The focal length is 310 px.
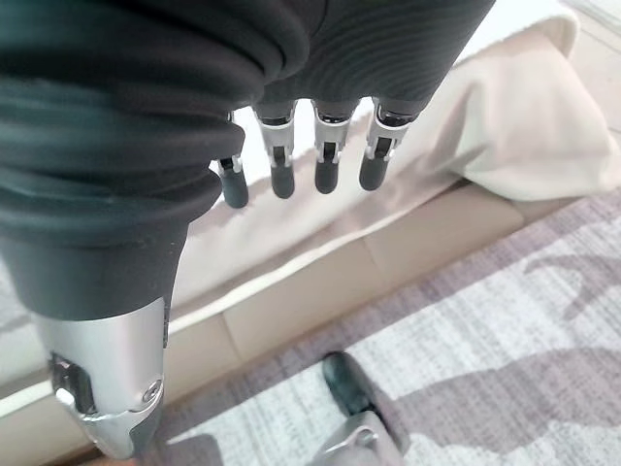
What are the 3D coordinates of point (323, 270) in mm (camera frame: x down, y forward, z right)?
(29, 403, 37)

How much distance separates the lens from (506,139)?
35.6 centimetres

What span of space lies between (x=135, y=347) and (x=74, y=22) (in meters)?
0.063

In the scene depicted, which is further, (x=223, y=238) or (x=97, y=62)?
(x=223, y=238)

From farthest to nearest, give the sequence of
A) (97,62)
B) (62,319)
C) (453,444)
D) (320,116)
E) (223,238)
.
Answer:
1. (453,444)
2. (223,238)
3. (320,116)
4. (62,319)
5. (97,62)

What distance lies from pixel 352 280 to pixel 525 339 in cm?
45.2

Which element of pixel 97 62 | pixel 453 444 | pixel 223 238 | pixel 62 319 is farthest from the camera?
pixel 453 444

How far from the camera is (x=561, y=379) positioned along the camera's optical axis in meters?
0.580

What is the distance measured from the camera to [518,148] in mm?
372

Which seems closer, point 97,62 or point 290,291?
point 97,62

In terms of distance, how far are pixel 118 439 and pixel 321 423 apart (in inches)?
22.93

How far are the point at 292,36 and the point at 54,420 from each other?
1.644ft

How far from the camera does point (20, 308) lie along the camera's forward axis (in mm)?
269

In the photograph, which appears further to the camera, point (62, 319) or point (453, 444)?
point (453, 444)

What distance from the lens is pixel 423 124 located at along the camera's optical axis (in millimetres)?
302

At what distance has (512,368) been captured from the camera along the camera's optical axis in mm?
592

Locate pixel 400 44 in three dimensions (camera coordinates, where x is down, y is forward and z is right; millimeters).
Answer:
(-54, 81, 28)

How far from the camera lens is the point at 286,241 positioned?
13.90 inches

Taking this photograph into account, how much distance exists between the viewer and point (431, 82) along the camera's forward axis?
0.100m

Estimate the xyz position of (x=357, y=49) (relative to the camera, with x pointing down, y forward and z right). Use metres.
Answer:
(-0.053, 0.082, 0.017)

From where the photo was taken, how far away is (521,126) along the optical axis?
34.8 centimetres

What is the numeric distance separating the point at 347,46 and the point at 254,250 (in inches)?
10.86

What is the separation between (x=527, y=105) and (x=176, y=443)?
764mm
